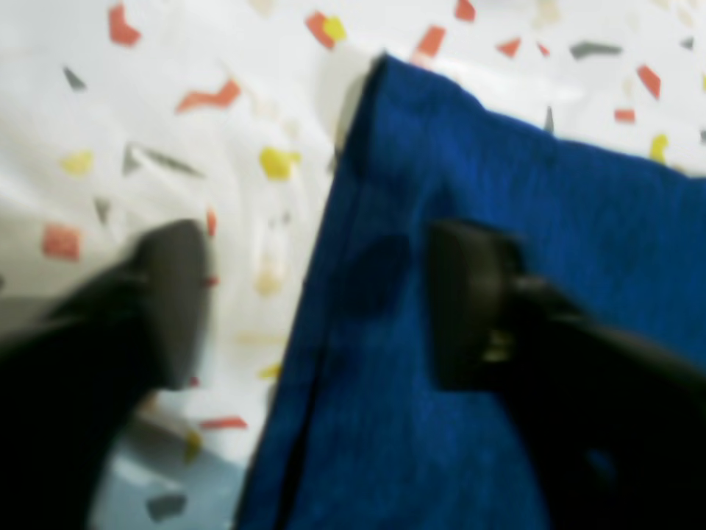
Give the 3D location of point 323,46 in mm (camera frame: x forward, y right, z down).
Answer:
(130, -10, -71)

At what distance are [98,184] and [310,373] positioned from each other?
3.31 inches

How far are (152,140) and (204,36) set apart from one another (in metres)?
0.036

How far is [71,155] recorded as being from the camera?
0.356 ft

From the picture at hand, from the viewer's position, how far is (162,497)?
4.42 inches

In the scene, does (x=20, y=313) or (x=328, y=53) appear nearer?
(x=20, y=313)

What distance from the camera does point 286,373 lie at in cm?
12.1

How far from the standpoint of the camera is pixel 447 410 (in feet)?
0.430

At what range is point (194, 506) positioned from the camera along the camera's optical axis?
11.4 cm

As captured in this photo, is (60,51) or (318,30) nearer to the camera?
(60,51)

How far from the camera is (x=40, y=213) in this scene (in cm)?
10.5

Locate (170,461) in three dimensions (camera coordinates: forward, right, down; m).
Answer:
(0.113, -0.054, 0.058)

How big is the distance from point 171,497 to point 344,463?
0.171ft

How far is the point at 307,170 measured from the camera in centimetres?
12.6

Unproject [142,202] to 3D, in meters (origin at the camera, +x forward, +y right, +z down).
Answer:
(0.113, -0.062, -0.018)

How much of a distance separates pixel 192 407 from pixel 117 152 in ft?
0.257

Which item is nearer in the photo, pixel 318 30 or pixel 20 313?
pixel 20 313

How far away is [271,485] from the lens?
4.65 inches

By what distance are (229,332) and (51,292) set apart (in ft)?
0.167

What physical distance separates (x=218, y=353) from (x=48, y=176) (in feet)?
0.230

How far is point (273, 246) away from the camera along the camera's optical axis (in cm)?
12.2
